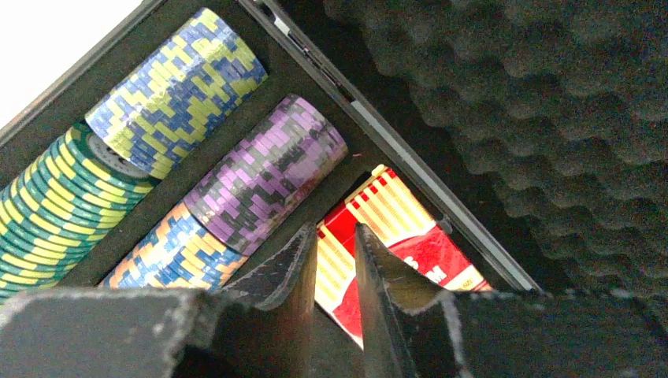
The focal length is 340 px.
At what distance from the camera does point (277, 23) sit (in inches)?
6.02

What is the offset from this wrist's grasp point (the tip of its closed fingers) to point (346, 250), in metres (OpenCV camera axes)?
(0.005, 0.009, 0.001)

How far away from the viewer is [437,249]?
15.4 centimetres

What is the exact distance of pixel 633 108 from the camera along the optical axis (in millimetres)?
106

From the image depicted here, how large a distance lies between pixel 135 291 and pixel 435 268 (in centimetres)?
13.9

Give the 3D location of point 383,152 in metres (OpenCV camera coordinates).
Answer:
(0.023, -0.019, 0.168)

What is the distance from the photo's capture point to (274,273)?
8.8cm

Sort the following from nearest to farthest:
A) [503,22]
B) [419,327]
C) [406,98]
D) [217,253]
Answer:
1. [419,327]
2. [503,22]
3. [217,253]
4. [406,98]

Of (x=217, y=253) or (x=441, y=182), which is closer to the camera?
(x=217, y=253)

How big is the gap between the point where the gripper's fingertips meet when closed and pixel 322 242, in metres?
0.008

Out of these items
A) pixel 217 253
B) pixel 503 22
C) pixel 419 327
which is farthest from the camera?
pixel 217 253

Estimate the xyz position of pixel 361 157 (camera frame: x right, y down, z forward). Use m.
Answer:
(0.012, -0.016, 0.166)

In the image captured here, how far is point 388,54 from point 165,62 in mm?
93

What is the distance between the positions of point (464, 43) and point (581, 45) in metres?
0.037

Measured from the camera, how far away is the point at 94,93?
0.459ft

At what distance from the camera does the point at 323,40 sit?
0.151 metres

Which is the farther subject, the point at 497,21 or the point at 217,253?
the point at 217,253

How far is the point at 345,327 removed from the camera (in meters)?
0.156

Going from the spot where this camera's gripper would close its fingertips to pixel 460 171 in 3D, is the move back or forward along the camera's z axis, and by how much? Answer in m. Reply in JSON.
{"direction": "forward", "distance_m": 0.021}

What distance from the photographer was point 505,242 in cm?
17.8

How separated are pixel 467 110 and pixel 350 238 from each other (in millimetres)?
77

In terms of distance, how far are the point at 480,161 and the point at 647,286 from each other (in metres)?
0.101

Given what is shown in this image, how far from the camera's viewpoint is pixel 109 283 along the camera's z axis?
5.37 inches

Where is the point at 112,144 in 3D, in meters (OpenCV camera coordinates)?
(-0.085, -0.017, 0.127)

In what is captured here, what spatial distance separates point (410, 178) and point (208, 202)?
9.6 cm

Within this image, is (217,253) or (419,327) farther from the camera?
(217,253)

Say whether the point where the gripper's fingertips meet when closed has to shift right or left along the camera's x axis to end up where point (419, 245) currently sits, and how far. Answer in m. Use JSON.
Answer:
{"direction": "right", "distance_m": 0.038}
